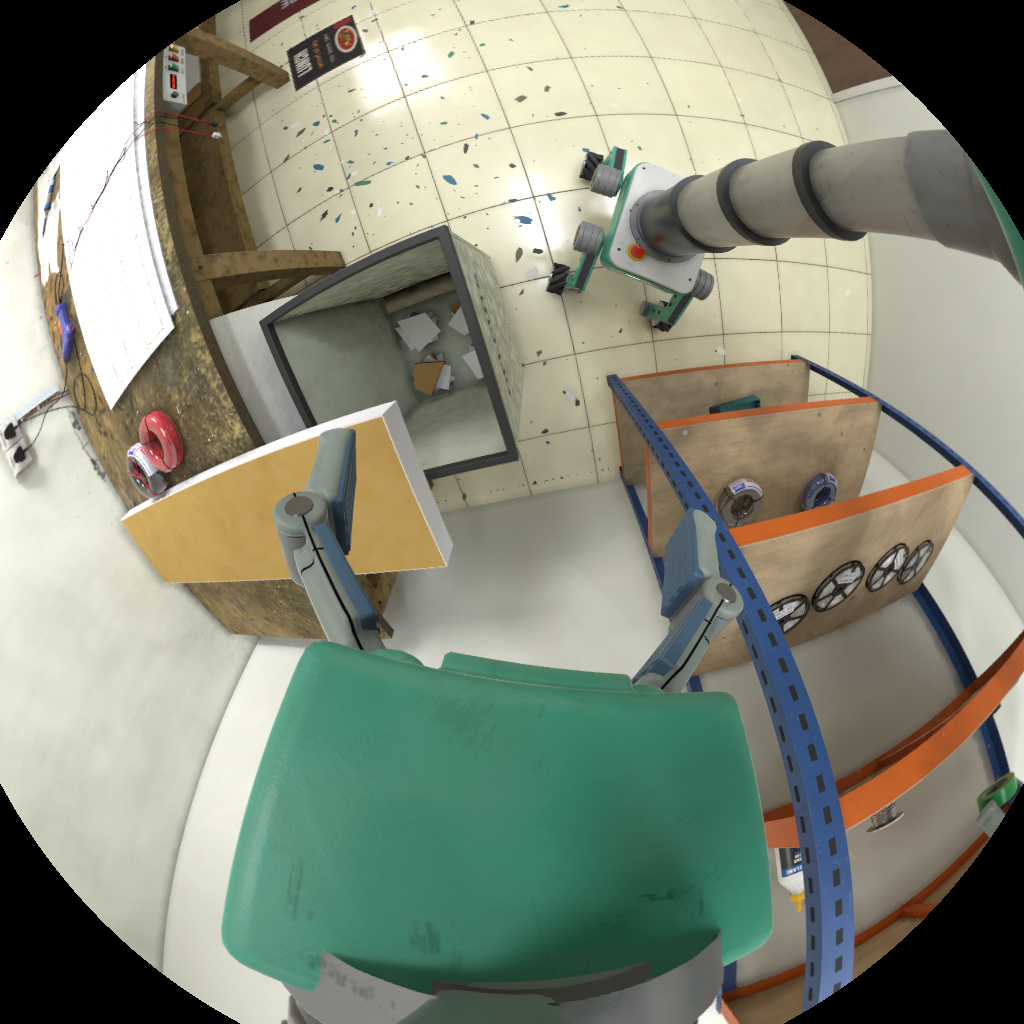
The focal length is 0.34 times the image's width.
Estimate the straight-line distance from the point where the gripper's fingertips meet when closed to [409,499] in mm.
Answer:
444

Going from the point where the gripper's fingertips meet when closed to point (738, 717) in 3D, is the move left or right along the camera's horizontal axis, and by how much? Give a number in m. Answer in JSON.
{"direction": "right", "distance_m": 0.033}

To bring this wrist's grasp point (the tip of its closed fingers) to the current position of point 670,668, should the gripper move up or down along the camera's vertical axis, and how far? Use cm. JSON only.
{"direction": "down", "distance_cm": 4.2}

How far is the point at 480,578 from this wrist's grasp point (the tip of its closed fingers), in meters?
1.131

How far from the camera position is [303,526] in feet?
0.240

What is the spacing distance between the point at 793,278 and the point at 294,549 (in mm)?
1695

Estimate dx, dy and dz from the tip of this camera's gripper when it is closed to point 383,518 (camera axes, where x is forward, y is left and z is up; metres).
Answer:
(0.438, 0.223, -0.018)

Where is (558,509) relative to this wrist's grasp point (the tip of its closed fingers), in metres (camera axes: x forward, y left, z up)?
(1.297, -0.186, 0.003)

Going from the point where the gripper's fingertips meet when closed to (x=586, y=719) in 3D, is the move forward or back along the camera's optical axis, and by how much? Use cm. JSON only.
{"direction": "back", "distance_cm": 8.7}

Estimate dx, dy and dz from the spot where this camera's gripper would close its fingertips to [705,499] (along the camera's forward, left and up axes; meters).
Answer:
(0.422, -0.335, 0.015)

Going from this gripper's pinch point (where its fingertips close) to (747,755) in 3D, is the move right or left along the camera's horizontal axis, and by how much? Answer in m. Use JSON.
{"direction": "right", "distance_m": 0.033}

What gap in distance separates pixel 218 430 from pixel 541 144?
4.192 ft

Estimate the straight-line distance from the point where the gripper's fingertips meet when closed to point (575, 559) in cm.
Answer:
108.4

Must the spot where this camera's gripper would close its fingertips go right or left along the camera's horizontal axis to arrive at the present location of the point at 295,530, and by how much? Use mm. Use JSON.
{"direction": "left", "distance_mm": 56}

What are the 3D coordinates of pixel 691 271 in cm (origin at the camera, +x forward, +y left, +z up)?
(64.2, -44.5, 59.7)

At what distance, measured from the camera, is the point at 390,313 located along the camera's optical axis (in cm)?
107.9

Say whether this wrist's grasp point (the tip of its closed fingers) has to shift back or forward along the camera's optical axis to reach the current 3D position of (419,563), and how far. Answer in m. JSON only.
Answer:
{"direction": "forward", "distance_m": 0.499}

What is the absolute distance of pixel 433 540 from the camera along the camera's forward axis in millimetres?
588

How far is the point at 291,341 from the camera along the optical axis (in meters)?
0.594

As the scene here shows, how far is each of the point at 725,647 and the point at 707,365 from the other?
105.4 centimetres
